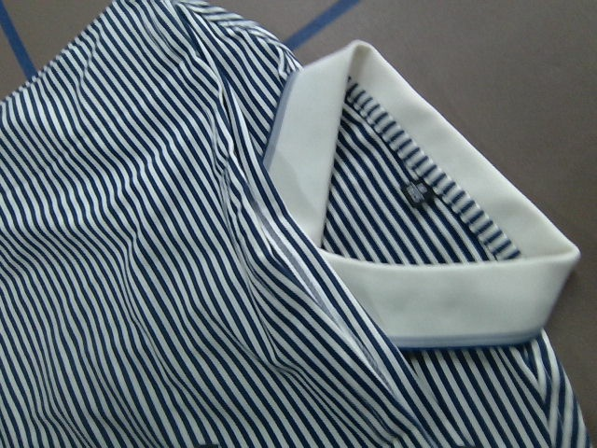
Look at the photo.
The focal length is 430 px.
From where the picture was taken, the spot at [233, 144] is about 0.243 metres away.
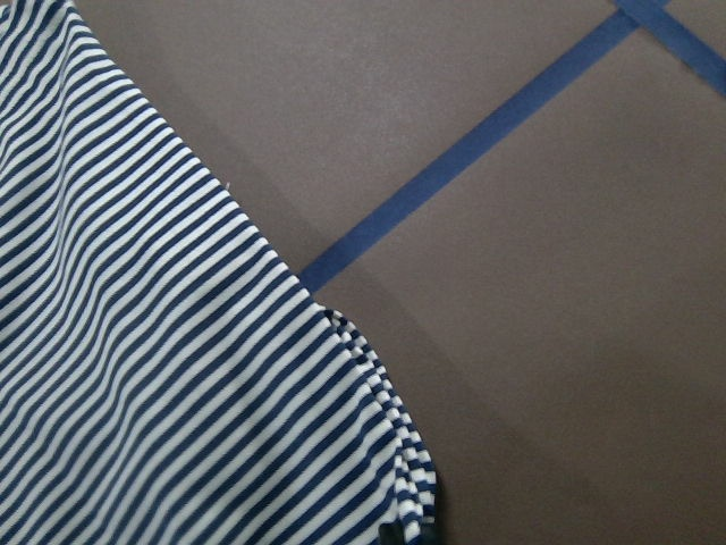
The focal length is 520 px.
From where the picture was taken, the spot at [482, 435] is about 0.173 metres away.
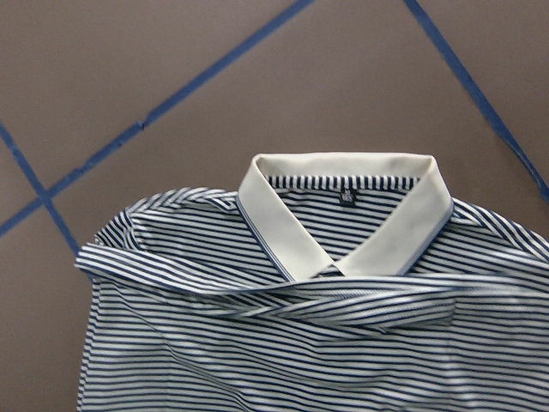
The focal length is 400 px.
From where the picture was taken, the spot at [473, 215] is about 0.336 metres away.
